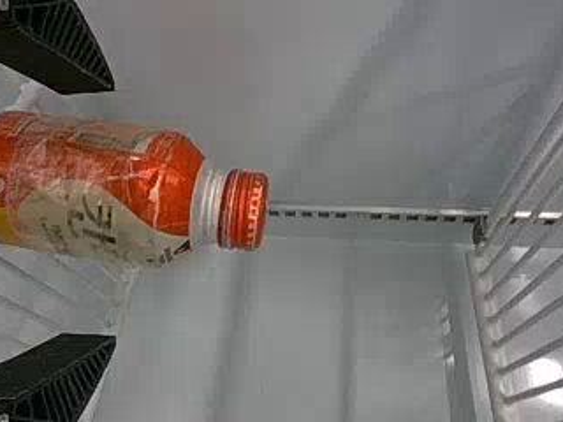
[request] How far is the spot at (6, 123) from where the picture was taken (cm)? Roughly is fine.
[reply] 16 centimeters
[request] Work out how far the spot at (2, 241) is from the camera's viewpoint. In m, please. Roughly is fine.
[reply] 0.17 meters
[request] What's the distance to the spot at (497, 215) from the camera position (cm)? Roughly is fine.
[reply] 28 centimeters
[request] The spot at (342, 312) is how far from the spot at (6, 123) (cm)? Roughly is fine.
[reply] 26 centimeters
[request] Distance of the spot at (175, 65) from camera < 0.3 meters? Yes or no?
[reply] Yes
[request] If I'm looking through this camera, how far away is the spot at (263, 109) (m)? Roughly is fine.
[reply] 0.23 meters
